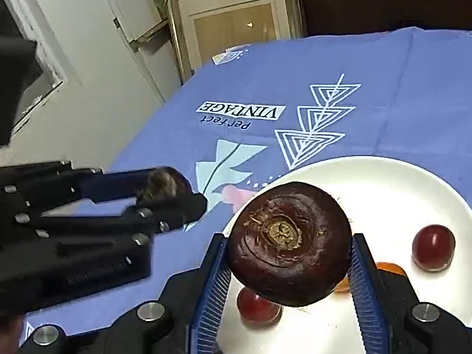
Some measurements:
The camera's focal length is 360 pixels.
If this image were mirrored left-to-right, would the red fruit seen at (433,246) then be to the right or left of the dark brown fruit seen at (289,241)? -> left
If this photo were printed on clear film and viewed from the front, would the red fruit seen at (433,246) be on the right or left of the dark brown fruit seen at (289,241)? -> right
